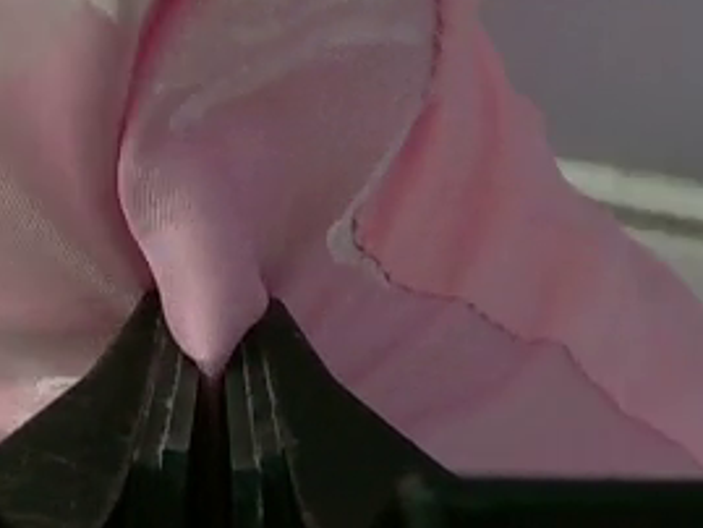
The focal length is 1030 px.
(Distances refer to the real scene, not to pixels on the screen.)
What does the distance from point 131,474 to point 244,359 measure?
36mm

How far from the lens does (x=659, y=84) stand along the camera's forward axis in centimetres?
42.2

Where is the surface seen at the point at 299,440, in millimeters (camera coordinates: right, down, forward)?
(-5, 15, 91)

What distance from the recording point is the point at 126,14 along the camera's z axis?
0.414ft

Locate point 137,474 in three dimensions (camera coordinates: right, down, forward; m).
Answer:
(-0.017, 0.017, 0.082)

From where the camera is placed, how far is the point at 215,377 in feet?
0.385

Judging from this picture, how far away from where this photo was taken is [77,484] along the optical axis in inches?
3.12

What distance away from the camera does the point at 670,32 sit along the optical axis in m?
0.382

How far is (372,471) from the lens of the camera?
0.278 feet

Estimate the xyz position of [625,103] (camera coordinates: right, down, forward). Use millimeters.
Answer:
(113, -67, 448)

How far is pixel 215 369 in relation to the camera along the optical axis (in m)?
0.117

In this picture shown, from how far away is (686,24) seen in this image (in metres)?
0.375

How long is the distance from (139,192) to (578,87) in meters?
0.356

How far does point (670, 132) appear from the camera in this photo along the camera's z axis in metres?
0.461
